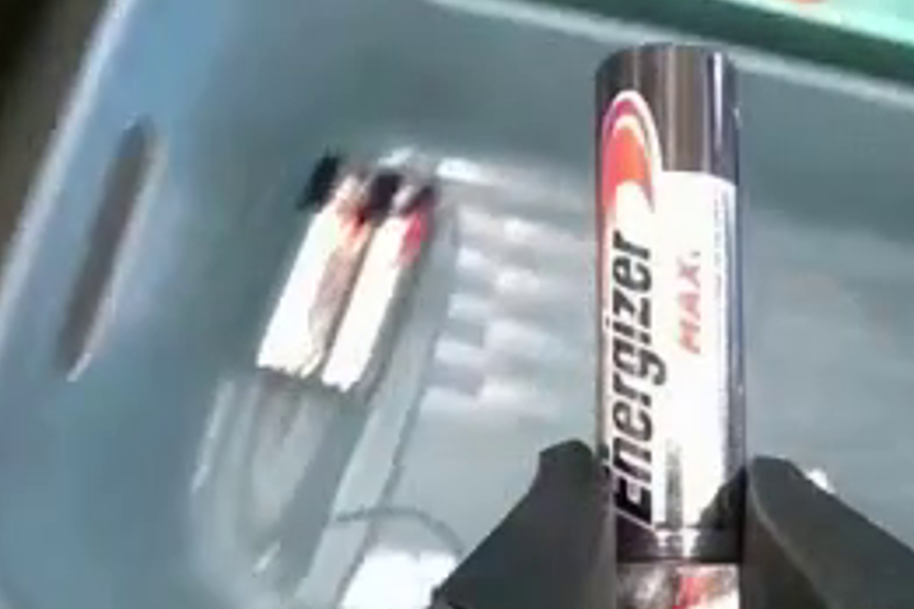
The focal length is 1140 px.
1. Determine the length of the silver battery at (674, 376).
0.052 metres or so.
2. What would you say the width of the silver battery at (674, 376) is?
Something like 0.014 metres.
